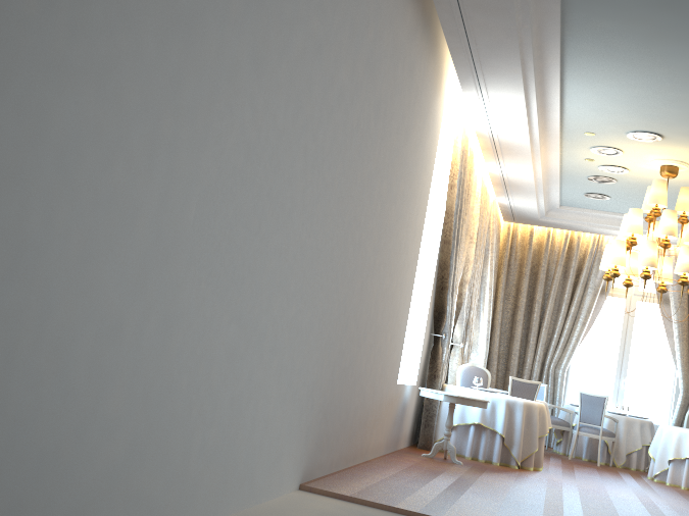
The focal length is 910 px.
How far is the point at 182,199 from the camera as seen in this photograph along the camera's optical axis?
396 centimetres

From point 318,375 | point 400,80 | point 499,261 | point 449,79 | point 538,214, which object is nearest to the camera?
point 318,375

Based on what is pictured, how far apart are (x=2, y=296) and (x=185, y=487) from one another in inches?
79.8

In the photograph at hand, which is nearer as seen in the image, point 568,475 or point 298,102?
point 298,102

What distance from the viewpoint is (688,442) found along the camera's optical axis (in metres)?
13.4

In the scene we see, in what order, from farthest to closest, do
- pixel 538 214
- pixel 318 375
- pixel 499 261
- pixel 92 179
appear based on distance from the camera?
1. pixel 499 261
2. pixel 538 214
3. pixel 318 375
4. pixel 92 179

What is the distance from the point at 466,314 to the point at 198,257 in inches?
407

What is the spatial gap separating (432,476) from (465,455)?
2722mm

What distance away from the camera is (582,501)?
9198 mm

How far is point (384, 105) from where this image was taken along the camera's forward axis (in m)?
7.45

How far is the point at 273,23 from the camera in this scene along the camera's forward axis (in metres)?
4.70

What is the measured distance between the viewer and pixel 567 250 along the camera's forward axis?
57.5 ft

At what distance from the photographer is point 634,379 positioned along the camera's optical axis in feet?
76.8

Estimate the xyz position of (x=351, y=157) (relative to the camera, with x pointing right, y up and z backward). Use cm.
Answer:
(5, 74, -669)

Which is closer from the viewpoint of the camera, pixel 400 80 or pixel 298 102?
pixel 298 102

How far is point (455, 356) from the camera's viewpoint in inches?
557

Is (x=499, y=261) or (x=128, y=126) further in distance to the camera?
(x=499, y=261)

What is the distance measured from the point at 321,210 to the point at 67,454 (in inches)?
121

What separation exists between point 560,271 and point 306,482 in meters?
11.6

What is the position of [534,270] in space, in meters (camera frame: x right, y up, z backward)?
(3.66, -0.24, -17.73)

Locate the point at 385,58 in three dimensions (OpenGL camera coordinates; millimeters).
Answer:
(328, 1605, -7239)

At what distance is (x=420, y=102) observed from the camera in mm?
8924

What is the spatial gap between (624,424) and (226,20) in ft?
42.2
